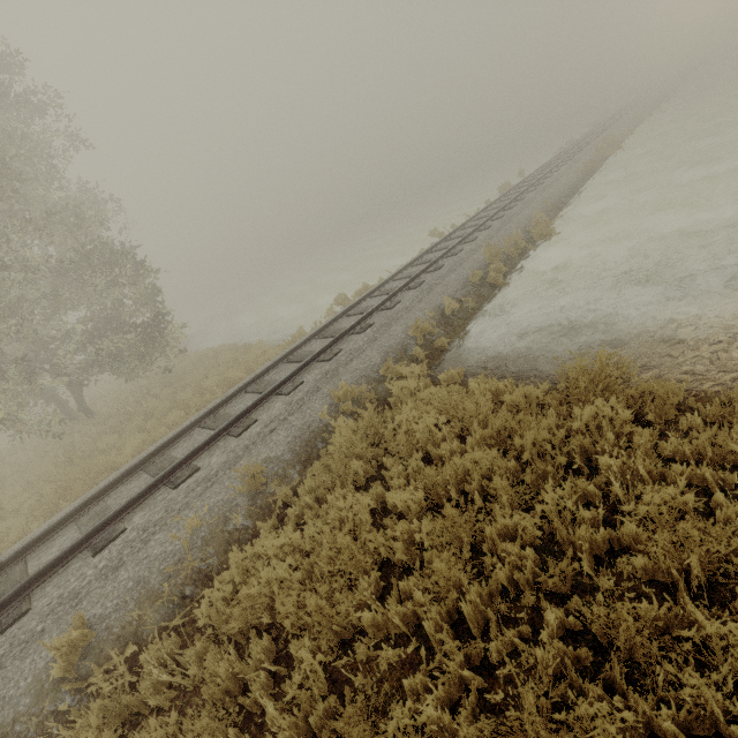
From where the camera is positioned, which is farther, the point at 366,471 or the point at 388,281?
the point at 388,281

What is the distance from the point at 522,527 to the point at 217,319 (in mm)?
33972

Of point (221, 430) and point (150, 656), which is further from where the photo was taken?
point (221, 430)

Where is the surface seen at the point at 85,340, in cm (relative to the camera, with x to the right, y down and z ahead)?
(-1092, -109, 1423)

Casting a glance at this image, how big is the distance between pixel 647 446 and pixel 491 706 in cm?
283

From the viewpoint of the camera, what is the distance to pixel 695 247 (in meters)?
8.38

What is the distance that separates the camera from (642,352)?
5734mm

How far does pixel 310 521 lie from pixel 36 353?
48.4 feet

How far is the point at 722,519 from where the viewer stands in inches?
123

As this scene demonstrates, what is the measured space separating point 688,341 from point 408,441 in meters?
4.45

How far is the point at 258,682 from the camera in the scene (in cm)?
351

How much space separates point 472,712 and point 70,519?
783 centimetres

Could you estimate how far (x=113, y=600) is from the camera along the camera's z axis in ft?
16.2

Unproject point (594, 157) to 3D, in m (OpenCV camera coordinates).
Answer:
(13.19, -12.38, 21.59)

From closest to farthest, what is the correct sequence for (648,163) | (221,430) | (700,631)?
(700,631) < (221,430) < (648,163)

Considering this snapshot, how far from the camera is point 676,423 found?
433 cm

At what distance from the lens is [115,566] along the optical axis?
5492mm

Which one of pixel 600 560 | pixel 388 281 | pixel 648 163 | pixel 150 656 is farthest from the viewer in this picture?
pixel 648 163

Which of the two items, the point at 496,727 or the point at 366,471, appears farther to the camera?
the point at 366,471

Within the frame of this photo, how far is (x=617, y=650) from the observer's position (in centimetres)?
282

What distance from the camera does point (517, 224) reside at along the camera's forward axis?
14.4 meters

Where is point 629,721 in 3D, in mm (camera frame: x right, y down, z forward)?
(1638, 2219, 2324)

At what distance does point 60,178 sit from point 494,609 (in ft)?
61.0
